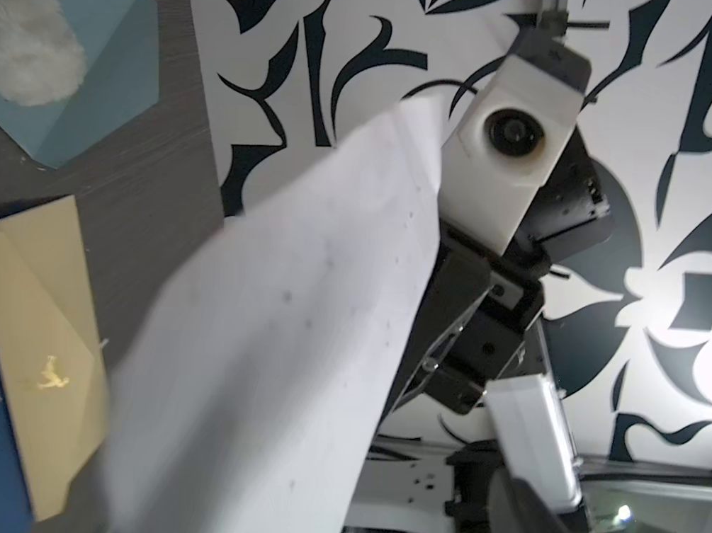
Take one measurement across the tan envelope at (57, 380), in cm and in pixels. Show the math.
Physical span: about 21.9 cm
Edge pixels: (20, 212), (78, 471)
Span in pixels = sqrt((78 - 20)^2 + (471 - 212)^2) = 265 px
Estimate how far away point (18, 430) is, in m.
0.349
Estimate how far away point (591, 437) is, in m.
0.829
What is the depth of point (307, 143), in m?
0.703
